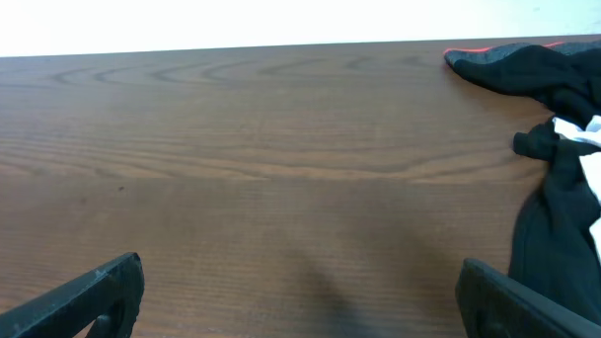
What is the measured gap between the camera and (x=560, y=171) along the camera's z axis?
0.283 metres

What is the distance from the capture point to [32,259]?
282 mm

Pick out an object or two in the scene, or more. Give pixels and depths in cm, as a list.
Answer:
- shirt (550, 236): 23.8 cm

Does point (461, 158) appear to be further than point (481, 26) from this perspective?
No

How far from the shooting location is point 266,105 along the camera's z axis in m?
0.435

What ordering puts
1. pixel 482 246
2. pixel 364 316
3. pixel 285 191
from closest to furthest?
pixel 364 316
pixel 482 246
pixel 285 191

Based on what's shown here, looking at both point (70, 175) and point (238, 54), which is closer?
point (70, 175)

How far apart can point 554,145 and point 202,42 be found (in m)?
0.561

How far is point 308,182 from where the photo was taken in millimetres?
322

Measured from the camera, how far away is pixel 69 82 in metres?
0.548

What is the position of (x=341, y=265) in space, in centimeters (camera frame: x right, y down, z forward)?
(3.3, 7.6, 25.2)

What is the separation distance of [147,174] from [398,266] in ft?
0.901

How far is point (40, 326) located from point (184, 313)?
194mm

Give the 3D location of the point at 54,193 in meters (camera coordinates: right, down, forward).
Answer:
(-0.265, 0.026, 0.342)

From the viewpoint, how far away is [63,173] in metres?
0.366

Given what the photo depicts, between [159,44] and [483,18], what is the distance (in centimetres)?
57.7

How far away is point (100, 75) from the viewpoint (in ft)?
1.828

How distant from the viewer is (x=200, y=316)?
232mm
